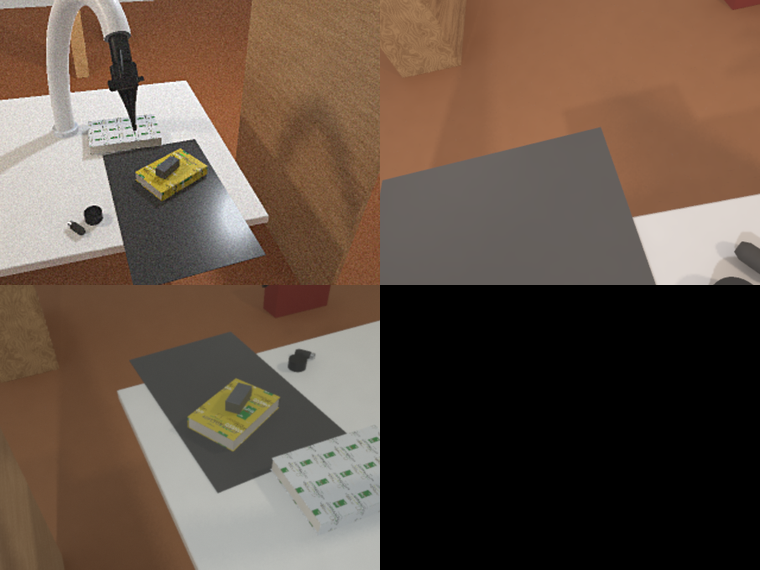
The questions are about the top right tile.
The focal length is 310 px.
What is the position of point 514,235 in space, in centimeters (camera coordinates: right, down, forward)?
(-6.6, 11.0, 36.6)

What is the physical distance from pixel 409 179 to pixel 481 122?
89.8cm

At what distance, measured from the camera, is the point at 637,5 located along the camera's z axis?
1.647 metres

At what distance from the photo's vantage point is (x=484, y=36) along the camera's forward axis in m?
1.667

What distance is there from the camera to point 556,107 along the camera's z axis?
1300 millimetres

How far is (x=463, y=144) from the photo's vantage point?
124.6cm

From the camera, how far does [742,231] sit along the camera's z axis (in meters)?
0.342

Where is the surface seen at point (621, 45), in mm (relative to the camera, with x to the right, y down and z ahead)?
(236, -451, 1478)

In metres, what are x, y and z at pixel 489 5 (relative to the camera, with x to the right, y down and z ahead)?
(-0.479, -0.811, 1.845)

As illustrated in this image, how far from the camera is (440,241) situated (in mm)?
371

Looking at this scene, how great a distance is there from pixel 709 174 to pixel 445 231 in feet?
2.955

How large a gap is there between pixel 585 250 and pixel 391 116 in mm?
1360

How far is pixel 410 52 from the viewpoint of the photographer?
1.440m

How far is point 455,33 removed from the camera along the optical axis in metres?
1.553

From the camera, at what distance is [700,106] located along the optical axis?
3.980 ft
